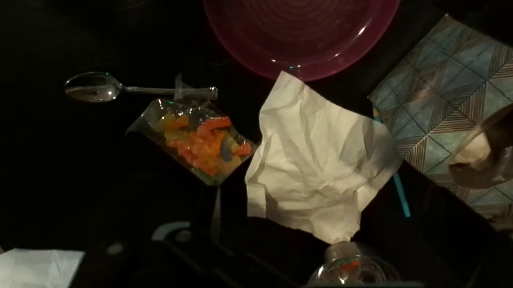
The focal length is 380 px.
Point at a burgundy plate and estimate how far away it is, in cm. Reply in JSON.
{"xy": [299, 24], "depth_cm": 37.6}
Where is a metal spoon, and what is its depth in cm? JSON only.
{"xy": [92, 86], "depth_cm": 40.7}
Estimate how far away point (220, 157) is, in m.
0.435
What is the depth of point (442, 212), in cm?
14.4
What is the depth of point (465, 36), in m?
0.309
